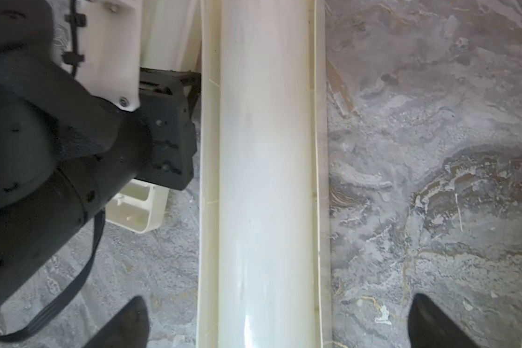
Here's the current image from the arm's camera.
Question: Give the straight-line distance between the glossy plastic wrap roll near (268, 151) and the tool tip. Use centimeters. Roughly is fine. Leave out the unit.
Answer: 11

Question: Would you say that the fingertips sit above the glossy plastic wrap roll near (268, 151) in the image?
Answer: no

